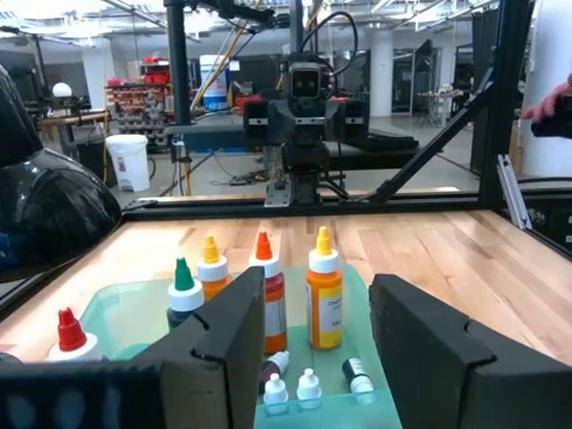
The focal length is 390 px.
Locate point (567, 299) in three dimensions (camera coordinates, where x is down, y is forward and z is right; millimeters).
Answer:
(96, 430, 319)

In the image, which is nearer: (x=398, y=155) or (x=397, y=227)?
(x=397, y=227)

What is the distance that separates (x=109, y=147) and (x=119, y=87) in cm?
67.4

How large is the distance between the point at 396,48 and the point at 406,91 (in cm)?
44.3

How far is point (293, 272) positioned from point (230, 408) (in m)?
0.349

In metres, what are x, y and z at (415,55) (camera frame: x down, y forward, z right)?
(-1.605, 3.888, 1.305)

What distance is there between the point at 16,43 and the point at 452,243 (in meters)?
4.574

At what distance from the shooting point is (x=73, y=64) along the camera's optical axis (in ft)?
13.020

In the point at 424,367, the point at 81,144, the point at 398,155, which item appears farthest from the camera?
the point at 81,144

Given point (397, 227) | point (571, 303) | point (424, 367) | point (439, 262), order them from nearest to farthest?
point (424, 367)
point (571, 303)
point (439, 262)
point (397, 227)

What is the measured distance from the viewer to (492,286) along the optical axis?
456mm

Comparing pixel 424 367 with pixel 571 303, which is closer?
pixel 424 367

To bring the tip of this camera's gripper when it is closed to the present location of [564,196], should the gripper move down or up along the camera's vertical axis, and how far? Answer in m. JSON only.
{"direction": "up", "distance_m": 0.055}

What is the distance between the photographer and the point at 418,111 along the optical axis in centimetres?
409.1

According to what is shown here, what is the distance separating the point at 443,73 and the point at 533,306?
4097mm

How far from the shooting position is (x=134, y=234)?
26.23 inches

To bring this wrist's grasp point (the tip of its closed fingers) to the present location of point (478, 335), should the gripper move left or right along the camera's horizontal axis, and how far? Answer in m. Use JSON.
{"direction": "right", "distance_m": 0.024}

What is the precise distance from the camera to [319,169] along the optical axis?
73.9cm

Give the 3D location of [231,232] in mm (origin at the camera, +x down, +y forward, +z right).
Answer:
(32, 660, -92)

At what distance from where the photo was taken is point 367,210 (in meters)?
0.730

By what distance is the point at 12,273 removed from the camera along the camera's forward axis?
306 mm

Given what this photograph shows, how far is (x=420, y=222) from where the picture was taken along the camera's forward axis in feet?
2.101

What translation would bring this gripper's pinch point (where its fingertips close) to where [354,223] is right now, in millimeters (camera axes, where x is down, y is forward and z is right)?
(-5, 539, 105)

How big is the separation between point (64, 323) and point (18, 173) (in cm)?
13.5

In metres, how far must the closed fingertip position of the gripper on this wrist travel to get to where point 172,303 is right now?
0.230

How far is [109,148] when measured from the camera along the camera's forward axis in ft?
11.896

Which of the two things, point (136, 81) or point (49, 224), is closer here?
point (49, 224)
